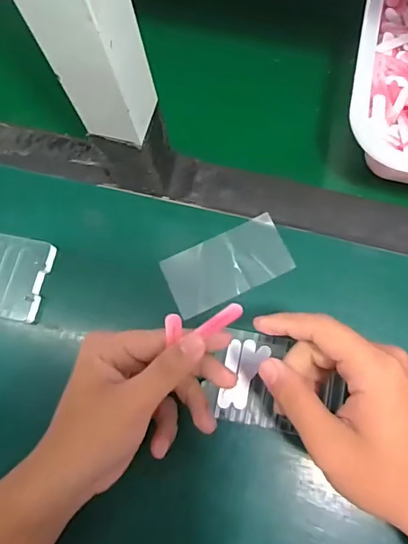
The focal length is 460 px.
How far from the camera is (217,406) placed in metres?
0.36

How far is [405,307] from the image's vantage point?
375 mm

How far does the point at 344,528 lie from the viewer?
0.34 m

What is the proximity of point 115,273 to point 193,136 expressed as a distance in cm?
15.0

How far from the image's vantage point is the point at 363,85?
34.9 centimetres

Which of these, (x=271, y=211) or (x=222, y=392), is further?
(x=271, y=211)

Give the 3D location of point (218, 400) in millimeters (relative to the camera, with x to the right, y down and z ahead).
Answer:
(13, 96, 360)

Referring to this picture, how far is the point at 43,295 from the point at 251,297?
0.573 feet

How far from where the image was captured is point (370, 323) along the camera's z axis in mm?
380

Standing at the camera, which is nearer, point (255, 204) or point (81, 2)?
point (81, 2)

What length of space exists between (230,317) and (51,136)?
0.872 feet

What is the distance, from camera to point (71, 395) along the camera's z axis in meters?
0.30

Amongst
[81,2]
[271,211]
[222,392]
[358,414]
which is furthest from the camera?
[271,211]

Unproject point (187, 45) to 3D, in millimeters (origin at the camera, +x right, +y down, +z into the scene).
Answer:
(-14, -207, 406)

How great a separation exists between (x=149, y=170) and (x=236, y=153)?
13.1 cm

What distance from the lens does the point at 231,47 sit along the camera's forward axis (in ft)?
1.37

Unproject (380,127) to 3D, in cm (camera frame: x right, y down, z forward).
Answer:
(14.8, -12.2, 36.5)

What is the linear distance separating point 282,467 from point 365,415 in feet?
0.43

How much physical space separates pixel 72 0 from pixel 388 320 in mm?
320

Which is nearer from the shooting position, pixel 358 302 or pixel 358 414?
pixel 358 414

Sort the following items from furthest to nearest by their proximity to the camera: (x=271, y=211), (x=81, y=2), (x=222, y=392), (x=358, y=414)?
(x=271, y=211) → (x=222, y=392) → (x=358, y=414) → (x=81, y=2)

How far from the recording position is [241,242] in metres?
0.40

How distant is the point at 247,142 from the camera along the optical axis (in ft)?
1.49
